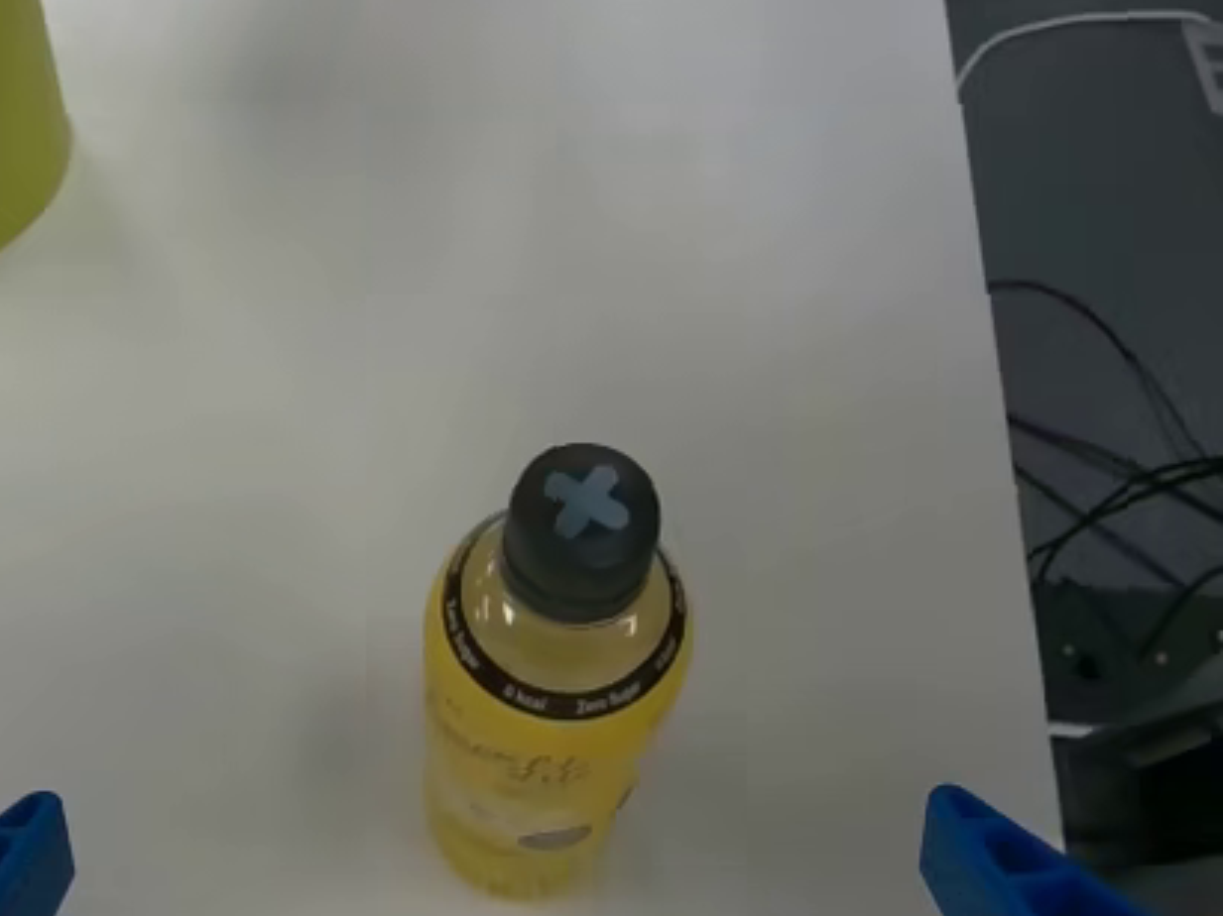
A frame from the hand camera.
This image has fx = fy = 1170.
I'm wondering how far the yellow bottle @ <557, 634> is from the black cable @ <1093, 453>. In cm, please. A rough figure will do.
135
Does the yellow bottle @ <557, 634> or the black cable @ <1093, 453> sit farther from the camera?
black cable
